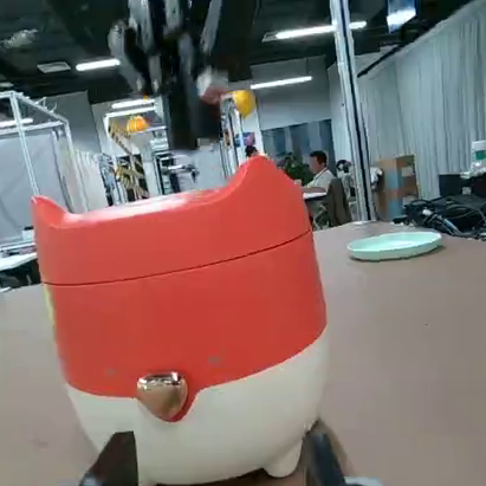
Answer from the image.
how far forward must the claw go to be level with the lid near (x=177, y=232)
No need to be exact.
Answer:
7 cm
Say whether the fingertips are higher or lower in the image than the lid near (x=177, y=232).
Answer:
Lower
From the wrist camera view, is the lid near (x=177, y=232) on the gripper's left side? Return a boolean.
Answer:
True
